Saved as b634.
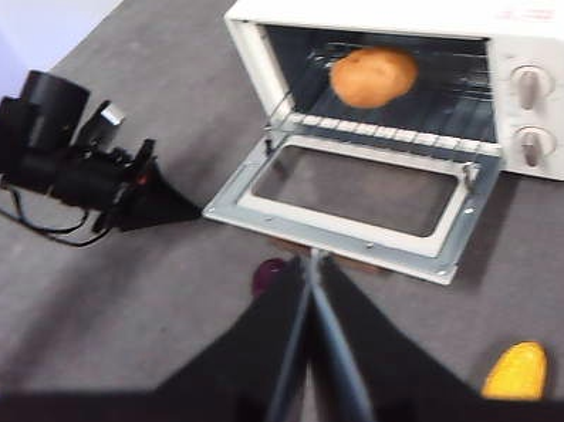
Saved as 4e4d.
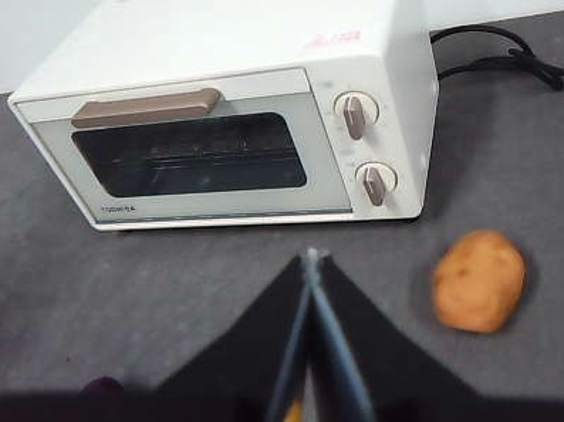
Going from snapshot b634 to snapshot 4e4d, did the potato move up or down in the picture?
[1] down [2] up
1
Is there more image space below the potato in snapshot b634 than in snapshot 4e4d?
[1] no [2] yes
2
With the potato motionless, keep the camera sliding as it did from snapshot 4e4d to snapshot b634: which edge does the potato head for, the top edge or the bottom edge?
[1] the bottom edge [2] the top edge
2
